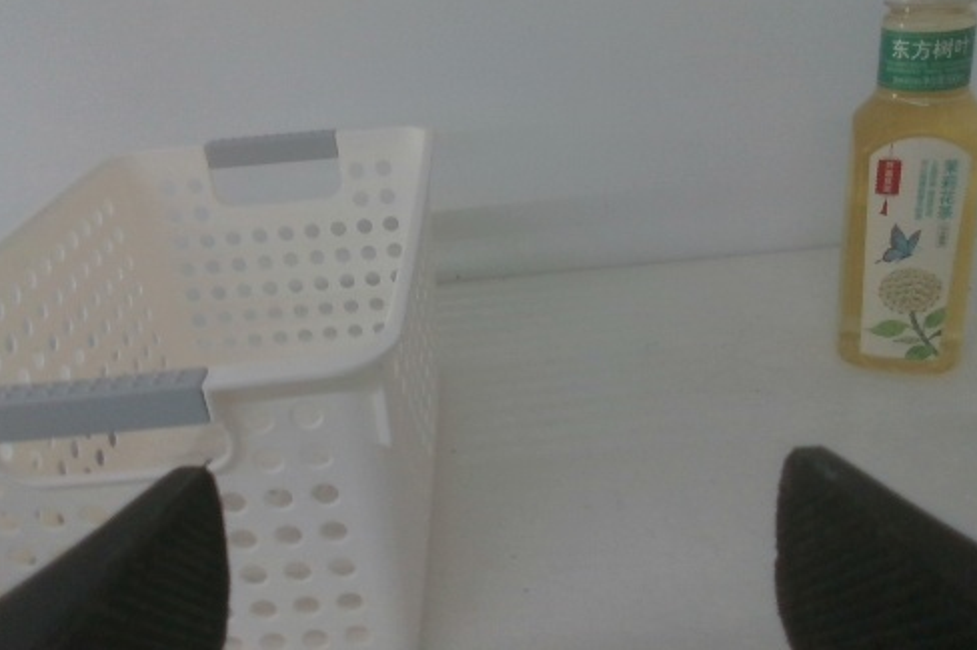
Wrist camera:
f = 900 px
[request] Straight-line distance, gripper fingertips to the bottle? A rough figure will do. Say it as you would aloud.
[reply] three hundred seventy millimetres
